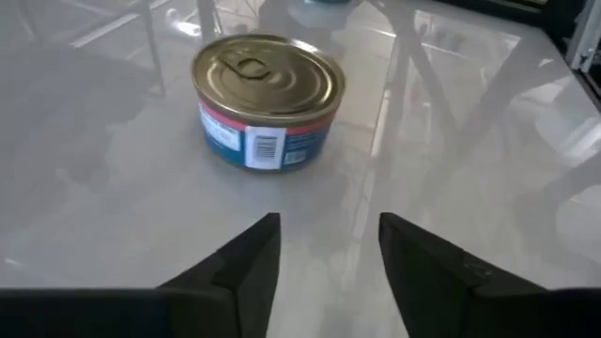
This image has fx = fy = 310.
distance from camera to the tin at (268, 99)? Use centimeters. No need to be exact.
16 cm
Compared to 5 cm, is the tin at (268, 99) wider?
yep
